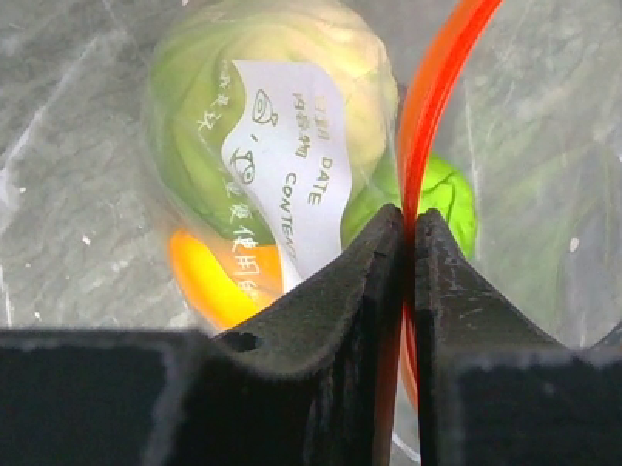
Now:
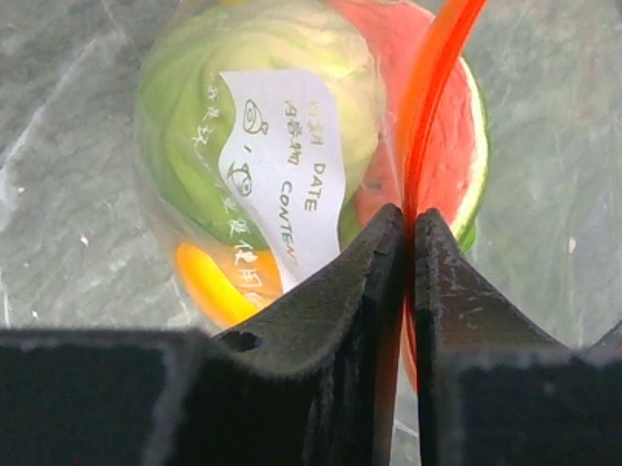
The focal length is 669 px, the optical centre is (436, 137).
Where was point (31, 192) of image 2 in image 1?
[33, 192]
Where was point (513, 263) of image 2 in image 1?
[515, 262]
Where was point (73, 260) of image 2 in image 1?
[75, 260]
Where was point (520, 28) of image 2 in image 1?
[525, 25]
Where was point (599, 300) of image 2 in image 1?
[602, 298]
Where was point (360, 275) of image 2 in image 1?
on the gripper
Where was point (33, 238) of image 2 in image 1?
[34, 238]
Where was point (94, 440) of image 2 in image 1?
on the gripper
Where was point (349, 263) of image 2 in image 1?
on the gripper
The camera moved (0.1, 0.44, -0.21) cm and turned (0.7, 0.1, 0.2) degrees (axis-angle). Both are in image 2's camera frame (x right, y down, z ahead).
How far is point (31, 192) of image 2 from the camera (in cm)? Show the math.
Match in image 1: (33, 192)
Lens distortion: small
Without the rotation = (33, 192) rotated by (-0.7, -0.1, -0.2) degrees = (31, 202)
Parallax in y = 202 - 192 = 10 px
Pixels from centre = 202 - 137 = 65 px
Depth = (focal length * move down - pixels from centre * move ahead) / parallax = (669 * 0.44 - 65 * (-0.21)) / 10 = (294.36 - (-13.65)) / 10 = 308.01 / 10 = 30.8 cm
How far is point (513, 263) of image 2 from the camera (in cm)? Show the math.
Match in image 1: (515, 262)
Lens distortion: small
Without the rotation = (515, 262) rotated by (-0.7, -0.1, -0.2) degrees = (514, 270)
Parallax in y = 270 - 263 = 7 px, too small to triangulate
Depth ≈ 44.2 cm
